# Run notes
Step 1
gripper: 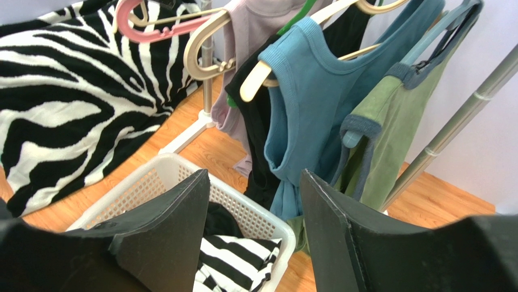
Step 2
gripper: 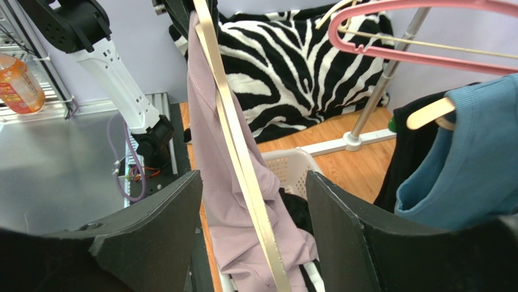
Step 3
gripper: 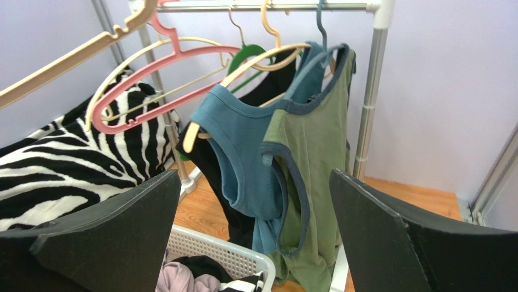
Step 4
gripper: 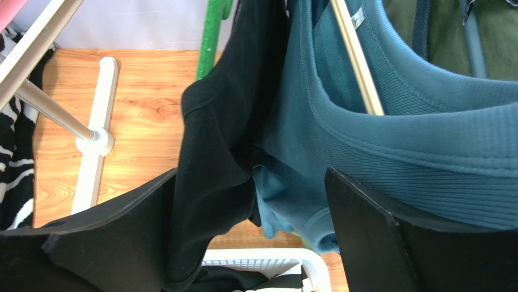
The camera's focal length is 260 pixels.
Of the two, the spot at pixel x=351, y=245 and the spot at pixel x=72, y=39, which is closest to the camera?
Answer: The spot at pixel x=351, y=245.
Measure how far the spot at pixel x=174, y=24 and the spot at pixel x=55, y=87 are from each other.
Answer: About 28.9 cm.
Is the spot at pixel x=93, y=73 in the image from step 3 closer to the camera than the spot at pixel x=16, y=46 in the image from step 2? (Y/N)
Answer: N.
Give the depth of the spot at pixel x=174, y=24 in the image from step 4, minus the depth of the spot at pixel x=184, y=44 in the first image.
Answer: -25.6 cm.
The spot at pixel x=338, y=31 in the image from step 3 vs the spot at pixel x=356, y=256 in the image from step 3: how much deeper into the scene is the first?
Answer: About 52.5 cm.
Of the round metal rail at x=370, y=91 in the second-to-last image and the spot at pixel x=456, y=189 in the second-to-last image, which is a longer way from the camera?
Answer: The spot at pixel x=456, y=189 in the second-to-last image.
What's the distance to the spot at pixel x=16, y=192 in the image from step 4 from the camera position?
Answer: About 45.4 cm.
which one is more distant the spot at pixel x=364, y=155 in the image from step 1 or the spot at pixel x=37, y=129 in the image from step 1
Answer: The spot at pixel x=37, y=129 in the image from step 1.
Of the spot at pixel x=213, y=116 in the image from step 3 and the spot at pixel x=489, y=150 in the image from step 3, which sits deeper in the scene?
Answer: The spot at pixel x=489, y=150 in the image from step 3.
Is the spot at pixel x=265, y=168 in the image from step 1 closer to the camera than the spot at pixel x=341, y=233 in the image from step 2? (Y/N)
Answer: N.
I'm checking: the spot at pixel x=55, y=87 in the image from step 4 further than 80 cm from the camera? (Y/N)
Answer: N.
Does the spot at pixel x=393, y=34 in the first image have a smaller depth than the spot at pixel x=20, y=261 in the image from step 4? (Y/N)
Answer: N.
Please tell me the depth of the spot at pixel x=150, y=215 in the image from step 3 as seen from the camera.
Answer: About 10.9 cm.
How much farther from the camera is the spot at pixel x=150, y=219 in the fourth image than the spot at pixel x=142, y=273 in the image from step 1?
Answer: 3.9 cm.
